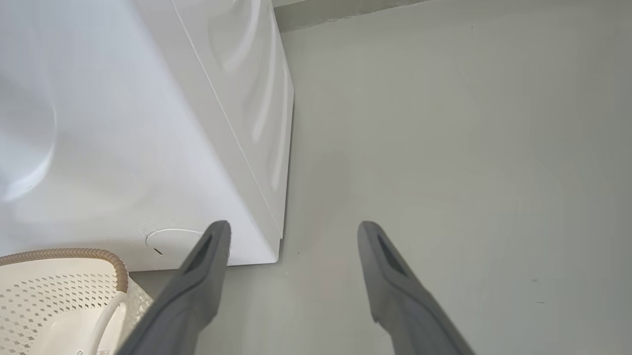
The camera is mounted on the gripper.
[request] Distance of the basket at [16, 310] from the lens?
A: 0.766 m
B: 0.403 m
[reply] B
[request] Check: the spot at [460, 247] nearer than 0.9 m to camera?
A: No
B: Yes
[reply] B
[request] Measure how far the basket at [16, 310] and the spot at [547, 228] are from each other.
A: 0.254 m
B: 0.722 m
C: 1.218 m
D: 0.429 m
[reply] B
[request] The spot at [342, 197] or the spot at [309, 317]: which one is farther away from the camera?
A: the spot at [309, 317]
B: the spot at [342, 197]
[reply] B
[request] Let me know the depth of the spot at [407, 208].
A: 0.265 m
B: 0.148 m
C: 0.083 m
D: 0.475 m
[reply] D
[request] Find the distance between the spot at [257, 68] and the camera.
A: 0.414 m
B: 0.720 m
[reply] A
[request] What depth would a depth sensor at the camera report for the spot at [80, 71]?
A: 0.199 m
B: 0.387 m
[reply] A
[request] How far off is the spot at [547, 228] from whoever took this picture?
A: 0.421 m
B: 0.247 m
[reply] A
